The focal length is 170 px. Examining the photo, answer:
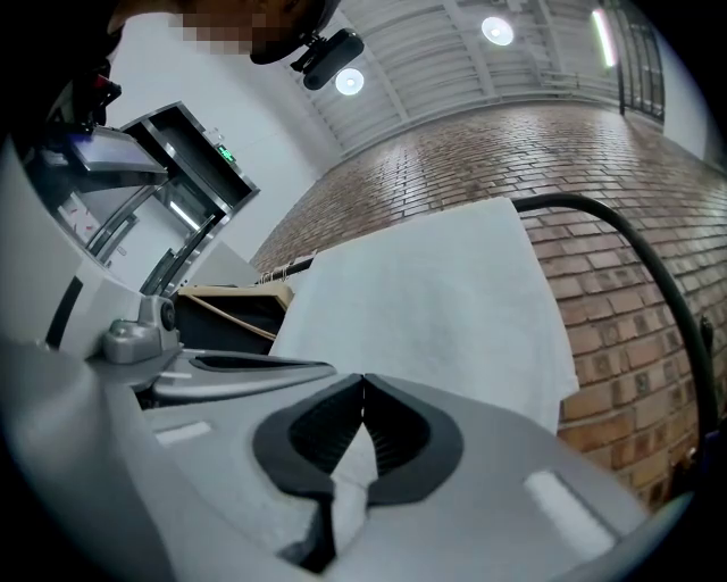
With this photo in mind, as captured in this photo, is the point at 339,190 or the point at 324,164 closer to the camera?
the point at 339,190

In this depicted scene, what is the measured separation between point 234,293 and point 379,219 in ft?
2.25

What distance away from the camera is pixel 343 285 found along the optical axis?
0.28 metres

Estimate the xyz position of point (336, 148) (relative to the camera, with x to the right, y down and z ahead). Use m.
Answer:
(-0.645, -3.175, 3.189)

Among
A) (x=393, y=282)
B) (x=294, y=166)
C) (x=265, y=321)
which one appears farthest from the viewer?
(x=294, y=166)

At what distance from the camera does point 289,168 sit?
2.37 meters

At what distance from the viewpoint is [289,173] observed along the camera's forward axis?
2370 mm

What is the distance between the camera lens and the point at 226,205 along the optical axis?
1.63 meters

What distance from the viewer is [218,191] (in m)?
1.59

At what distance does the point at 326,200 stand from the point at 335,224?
0.70 m

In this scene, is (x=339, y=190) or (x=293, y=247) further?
(x=339, y=190)

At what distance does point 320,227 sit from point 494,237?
3.703 feet

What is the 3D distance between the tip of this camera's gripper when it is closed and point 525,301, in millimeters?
170

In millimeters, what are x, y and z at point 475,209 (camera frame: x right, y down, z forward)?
(176, -128, 232)

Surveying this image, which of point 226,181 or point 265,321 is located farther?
point 226,181

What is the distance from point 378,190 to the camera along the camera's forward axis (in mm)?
1058

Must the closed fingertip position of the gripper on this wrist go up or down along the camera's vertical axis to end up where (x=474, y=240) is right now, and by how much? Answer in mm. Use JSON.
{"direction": "up", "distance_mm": 118}

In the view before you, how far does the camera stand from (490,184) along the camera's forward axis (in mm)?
563

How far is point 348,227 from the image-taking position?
91.9cm

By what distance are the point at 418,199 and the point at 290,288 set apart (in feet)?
2.27

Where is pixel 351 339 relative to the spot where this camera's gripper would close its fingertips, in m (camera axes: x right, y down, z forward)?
(-0.011, 0.011, 0.106)

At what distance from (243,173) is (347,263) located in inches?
103.75

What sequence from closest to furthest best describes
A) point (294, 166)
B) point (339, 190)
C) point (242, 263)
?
point (242, 263), point (339, 190), point (294, 166)

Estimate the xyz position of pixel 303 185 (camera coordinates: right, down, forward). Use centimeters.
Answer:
(-105.8, -177.9, 258.8)

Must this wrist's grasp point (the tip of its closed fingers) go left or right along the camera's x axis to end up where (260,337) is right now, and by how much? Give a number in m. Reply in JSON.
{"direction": "left", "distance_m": 0.251}

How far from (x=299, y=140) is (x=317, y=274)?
3.75 m

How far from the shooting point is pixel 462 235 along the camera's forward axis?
8.14 inches
